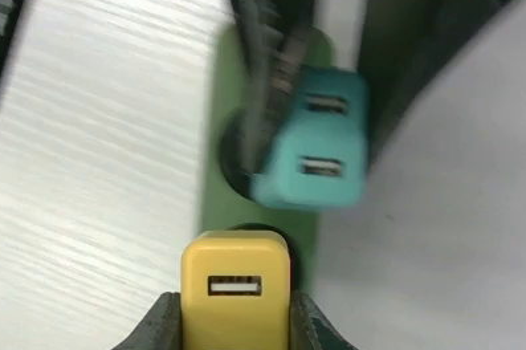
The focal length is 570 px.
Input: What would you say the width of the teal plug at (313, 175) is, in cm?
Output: Just about 2.6 cm.
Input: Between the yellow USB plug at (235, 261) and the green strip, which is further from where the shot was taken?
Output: Farther: the green strip
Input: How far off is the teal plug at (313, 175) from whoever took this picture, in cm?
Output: 16.3 cm from the camera.
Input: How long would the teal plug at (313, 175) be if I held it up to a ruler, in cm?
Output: 4.0 cm or so.
